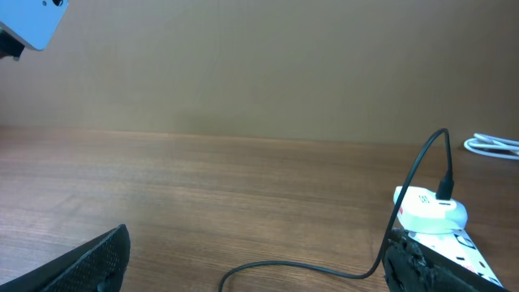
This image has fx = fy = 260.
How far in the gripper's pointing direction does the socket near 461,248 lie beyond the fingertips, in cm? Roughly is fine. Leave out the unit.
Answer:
15
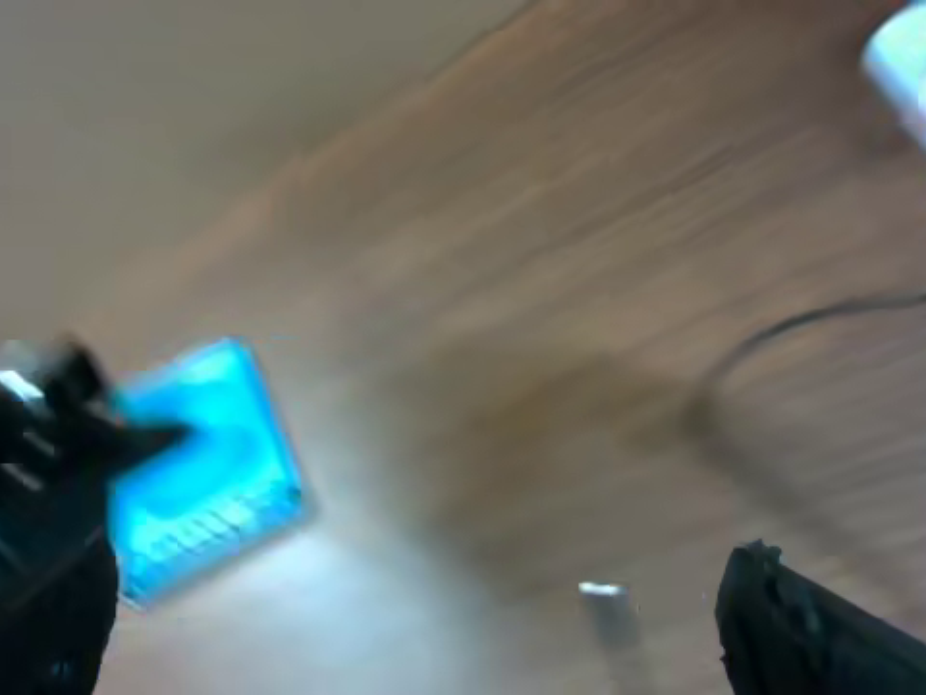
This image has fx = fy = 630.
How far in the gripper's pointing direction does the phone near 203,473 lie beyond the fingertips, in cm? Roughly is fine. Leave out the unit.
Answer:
12
